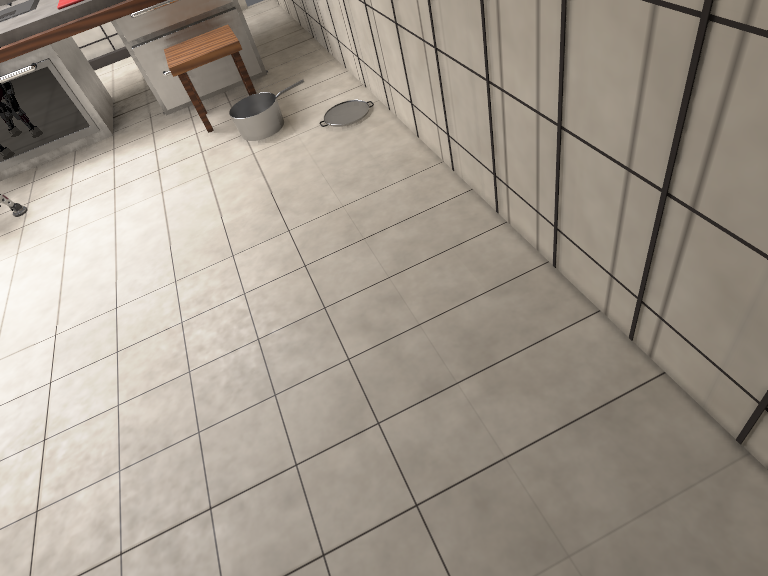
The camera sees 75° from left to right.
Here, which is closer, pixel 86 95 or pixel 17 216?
pixel 17 216

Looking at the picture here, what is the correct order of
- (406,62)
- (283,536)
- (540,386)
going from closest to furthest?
(283,536)
(540,386)
(406,62)

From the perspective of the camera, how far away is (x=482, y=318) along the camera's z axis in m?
1.989

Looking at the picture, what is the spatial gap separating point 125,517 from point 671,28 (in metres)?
2.168

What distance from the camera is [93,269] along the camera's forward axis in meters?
2.828

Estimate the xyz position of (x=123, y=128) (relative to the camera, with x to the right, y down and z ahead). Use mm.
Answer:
(-2148, -1315, 4096)

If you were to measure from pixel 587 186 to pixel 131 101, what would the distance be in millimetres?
4309

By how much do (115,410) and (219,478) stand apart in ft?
2.137

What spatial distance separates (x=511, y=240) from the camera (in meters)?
2.244

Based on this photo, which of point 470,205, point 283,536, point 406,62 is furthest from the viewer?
point 406,62

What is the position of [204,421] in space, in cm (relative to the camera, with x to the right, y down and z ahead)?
(-70.6, 52.5, 195.5)

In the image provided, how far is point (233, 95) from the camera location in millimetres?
4046

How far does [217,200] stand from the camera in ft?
9.928

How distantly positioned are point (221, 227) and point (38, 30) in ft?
6.696

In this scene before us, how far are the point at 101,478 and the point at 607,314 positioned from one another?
2.005 meters

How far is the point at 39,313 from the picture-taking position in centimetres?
266.4

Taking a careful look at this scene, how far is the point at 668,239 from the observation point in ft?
4.502

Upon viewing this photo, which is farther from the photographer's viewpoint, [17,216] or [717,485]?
[17,216]

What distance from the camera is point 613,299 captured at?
1769mm

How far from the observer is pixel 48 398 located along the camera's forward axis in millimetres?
2227

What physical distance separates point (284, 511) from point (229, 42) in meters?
3.047

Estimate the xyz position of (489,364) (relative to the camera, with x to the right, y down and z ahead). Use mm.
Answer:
(391, 283, 1841)
